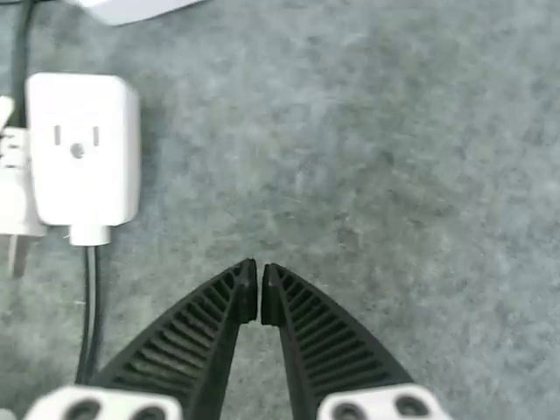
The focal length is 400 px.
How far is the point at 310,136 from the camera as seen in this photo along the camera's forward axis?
16.1 centimetres

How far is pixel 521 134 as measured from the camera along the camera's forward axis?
0.561 ft

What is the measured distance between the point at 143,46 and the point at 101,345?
11.6 cm

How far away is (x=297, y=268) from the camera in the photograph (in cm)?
15.5

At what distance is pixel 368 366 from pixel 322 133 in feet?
0.328

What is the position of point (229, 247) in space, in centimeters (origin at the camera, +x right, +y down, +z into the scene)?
(-1.8, 1.6, 15.4)

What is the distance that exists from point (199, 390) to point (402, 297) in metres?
0.103

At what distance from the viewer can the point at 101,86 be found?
0.134 metres

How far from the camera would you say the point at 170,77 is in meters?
0.159

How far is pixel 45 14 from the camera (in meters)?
0.157

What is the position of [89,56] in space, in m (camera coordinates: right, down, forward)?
(-0.073, -0.058, 0.156)

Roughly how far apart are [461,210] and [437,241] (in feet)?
0.056

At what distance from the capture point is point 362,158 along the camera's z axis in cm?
16.2

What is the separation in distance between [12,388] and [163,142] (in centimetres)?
10.5

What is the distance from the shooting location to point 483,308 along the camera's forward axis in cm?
16.0

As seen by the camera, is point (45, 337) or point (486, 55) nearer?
point (45, 337)

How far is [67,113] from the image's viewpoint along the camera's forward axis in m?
0.134

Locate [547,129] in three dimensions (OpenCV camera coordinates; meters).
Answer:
(0.118, -0.033, 0.173)
